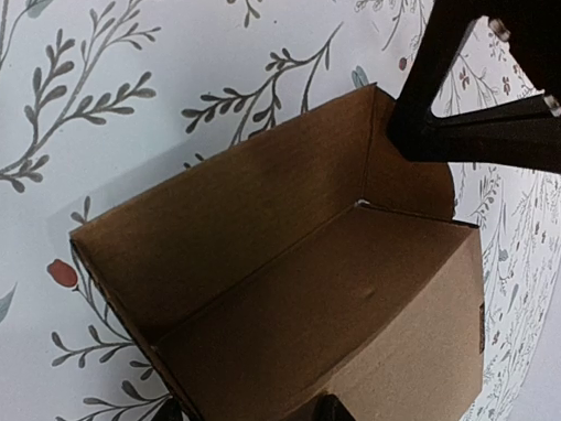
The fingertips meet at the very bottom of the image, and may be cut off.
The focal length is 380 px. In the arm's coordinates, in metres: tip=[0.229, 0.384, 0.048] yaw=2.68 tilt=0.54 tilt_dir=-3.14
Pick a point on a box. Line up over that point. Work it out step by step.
Box: pixel (299, 269)
Spot straight below the gripper: (249, 414)
Gap right in the picture ≈ 0.036 m
Gap up in the picture ≈ 0.027 m
Picture right, in the arm's axes = (cos(yaw), sin(yaw)) = (cos(2.68), sin(2.68)) = (-0.895, 0.445)
Picture up, in the arm's axes = (-sin(yaw), cos(yaw)) = (-0.445, -0.895)
Move = gap right * picture right + gap up * picture up = 0.036 * (-0.895, 0.445) + 0.027 * (-0.445, -0.895) = (-0.044, -0.008) m
New position = tip + move = (0.229, 0.384) + (-0.044, -0.008) = (0.185, 0.376) m
Length of the move = sqrt((-0.044)^2 + (-0.008)^2) = 0.045 m
Lined up to begin with (within 0.02 m)? 0.045 >= 0.02, so no
